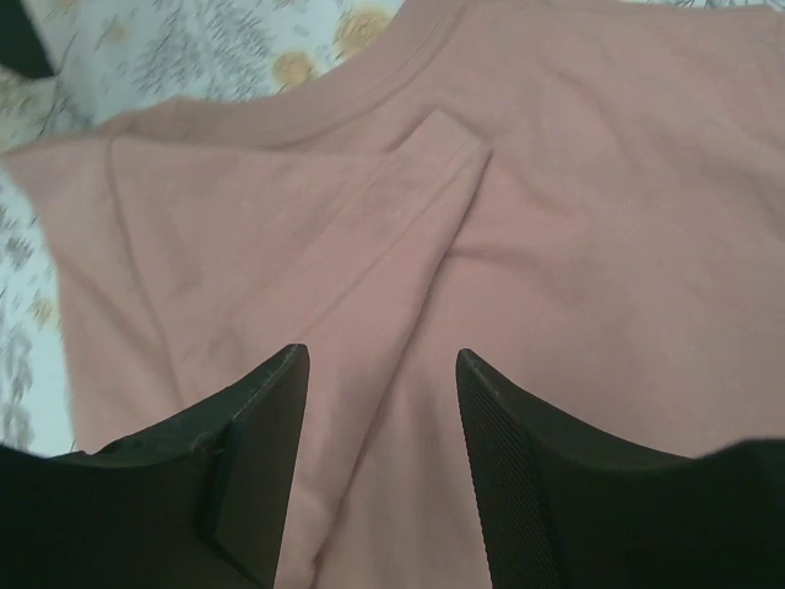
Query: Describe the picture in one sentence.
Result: A pinkish garment, with one sleeve folded across it, lies on a white floral-patterned surface, with two dark gripper fingers in the foreground.
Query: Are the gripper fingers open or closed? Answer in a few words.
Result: Open, with a gap between them
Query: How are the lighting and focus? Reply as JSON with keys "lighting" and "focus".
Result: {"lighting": "dim and even", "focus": "slightly soft"}
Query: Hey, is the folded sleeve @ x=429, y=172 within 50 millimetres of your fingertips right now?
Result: No
